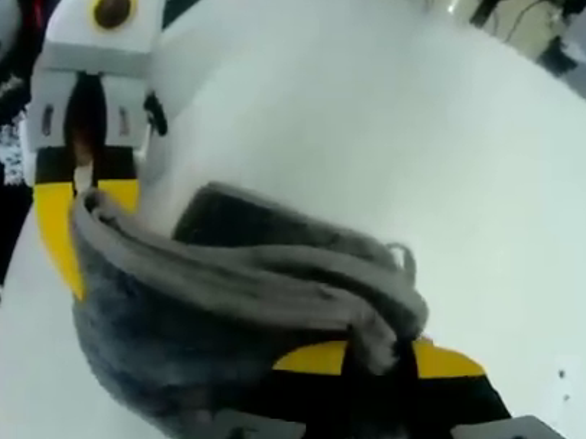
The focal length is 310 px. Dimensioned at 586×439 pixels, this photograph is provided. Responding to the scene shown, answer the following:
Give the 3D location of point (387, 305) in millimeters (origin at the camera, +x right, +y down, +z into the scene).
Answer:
(37, 35, 116)

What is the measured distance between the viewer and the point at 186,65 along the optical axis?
31.0 centimetres

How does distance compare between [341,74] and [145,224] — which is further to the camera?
[341,74]

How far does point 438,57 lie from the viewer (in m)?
0.334

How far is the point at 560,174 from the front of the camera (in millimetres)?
285

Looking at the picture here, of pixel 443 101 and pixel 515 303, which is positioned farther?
pixel 443 101

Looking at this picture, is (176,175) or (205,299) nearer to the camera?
(205,299)

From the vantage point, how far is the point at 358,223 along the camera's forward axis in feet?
0.844

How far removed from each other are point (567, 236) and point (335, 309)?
0.336 meters

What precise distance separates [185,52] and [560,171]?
50.8cm

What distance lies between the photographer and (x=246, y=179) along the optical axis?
0.266m

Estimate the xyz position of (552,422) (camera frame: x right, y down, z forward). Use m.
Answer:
(0.255, 0.233, 0.185)

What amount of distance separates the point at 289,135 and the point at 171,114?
0.128m

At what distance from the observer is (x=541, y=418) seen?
189 mm

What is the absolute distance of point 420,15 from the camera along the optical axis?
36.7 centimetres

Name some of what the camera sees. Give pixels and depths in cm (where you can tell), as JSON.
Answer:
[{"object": "towel", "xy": [202, 321]}, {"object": "table", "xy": [468, 175], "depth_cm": 27.6}]

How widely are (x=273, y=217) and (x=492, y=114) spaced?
0.300m

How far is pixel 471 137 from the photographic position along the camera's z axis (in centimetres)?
29.2
